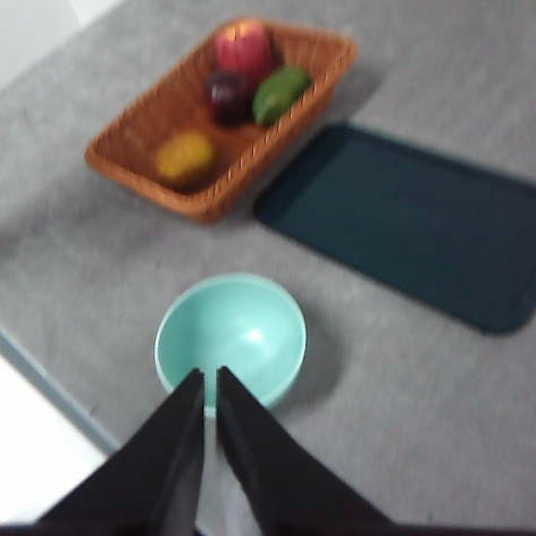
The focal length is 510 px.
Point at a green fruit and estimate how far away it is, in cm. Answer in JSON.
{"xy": [279, 93], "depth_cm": 54.7}
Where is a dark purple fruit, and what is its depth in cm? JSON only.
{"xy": [228, 95], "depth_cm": 56.4}
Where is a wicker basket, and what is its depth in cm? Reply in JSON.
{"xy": [133, 136], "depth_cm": 59.4}
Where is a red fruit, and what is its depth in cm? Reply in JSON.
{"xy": [242, 44], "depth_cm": 58.8}
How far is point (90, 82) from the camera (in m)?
0.76
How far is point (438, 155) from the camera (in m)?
0.52
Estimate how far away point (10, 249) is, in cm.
59.0
